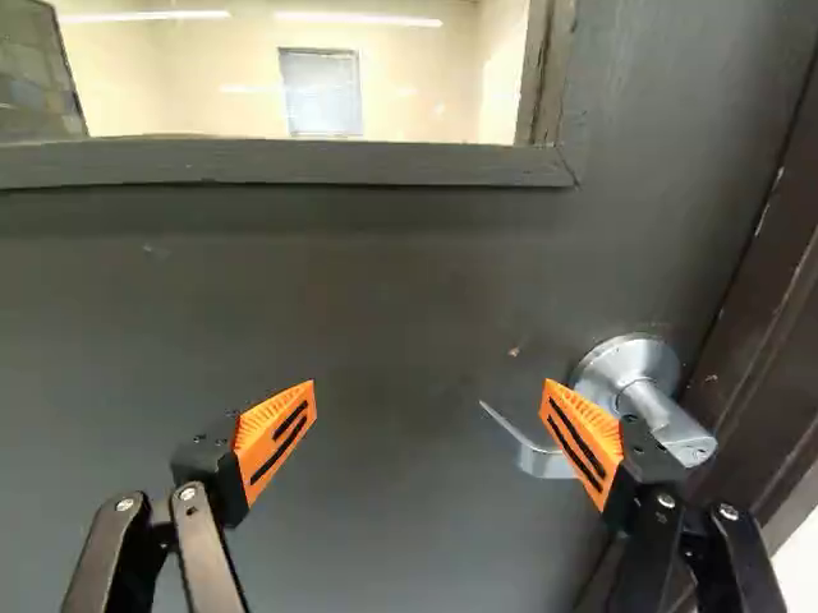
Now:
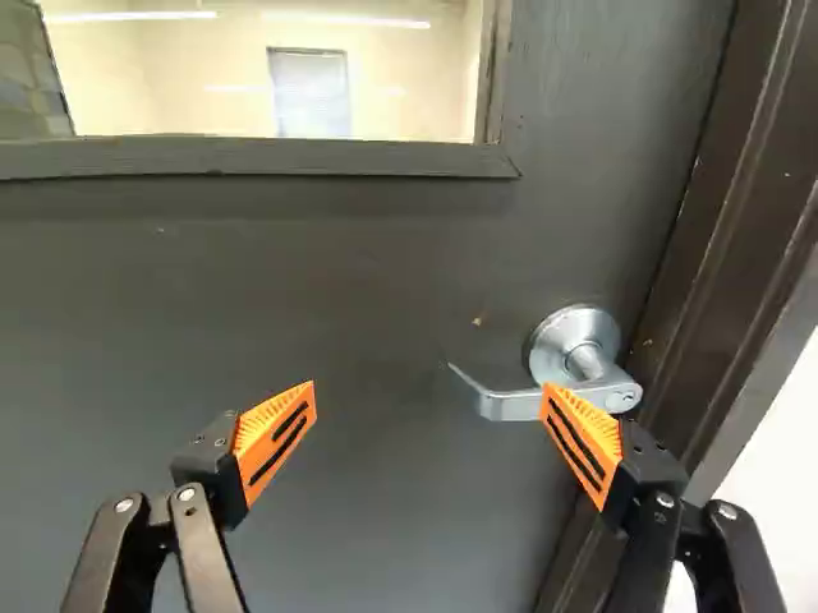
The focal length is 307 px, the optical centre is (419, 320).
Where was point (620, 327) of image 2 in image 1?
[680, 360]
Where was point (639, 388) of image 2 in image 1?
[713, 442]
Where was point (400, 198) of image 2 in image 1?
[431, 212]
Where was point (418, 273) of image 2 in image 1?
[449, 297]
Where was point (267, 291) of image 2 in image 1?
[277, 316]
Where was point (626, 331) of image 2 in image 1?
[686, 364]
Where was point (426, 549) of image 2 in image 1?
[445, 589]
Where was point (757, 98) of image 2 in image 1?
out of view
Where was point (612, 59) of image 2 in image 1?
[690, 48]
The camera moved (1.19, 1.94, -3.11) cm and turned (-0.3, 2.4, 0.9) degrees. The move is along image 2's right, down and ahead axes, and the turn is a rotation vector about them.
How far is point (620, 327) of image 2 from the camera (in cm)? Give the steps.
Same point in image 1: (680, 360)
Lens distortion: small
With the camera's turn undone = (680, 360) rotated by (0.3, -2.4, -0.9) degrees = (659, 353)
Parallax in x = 659 − 620 = 39 px
Pixels from centre = 659 − 419 = 240 px
Depth = (focal length × move right − pixels from centre × move ahead) ÷ parallax = (307 × 1.19 − 240 × (-3.11)) ÷ 39 = (365.33 − (-746.4)) ÷ 39 = 1111.73 ÷ 39 = 28.5 cm
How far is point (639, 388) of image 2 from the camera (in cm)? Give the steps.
Same point in image 1: (713, 442)
Lens distortion: small
With the camera's turn undone = (713, 442) rotated by (0.3, -2.4, -0.9) degrees = (691, 431)
Parallax in x = 691 − 639 = 52 px
Pixels from centre = 691 − 419 = 272 px
Depth = (focal length × move right − pixels from centre × move ahead) ÷ parallax = (307 × 1.19 − 272 × (-3.11)) ÷ 52 = (365.33 − (-845.92)) ÷ 52 = 1211.25 ÷ 52 = 23.3 cm
